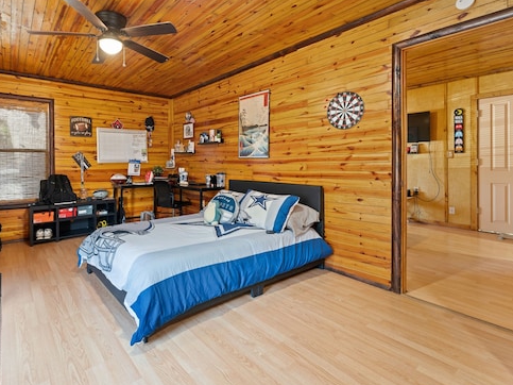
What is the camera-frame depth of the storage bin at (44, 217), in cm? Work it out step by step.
Edge pixels: (32, 218), (54, 216)
Real size across the line of sight ≈ 33.3 cm
Size in the image = √((54 − 32)² + (218 − 216)²) = 22 px
Focal length ≈ 290 px
Distance from the camera = focal length × real size ÷ size in the image = 290 × 33.3 ÷ 22 = 439.0 cm
